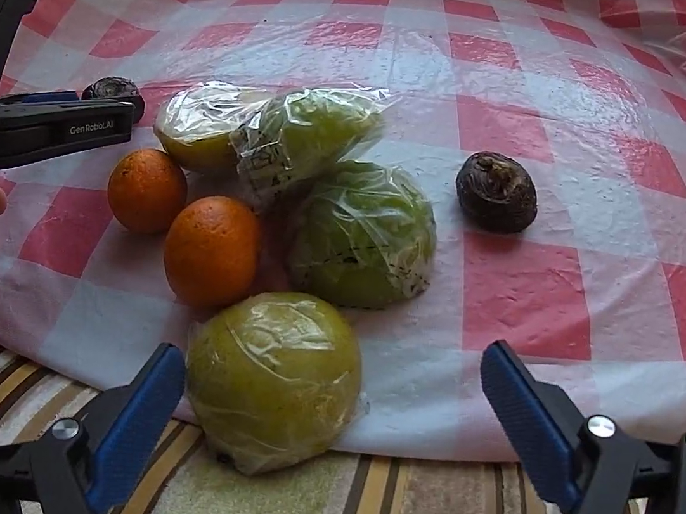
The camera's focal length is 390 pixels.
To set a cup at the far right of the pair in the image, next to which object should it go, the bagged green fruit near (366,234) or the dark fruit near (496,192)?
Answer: The dark fruit
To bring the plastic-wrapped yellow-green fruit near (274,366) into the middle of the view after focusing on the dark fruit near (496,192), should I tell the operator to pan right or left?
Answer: Left
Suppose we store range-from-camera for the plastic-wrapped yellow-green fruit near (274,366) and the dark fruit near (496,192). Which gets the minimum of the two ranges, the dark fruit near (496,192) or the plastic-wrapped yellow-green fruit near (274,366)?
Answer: The plastic-wrapped yellow-green fruit
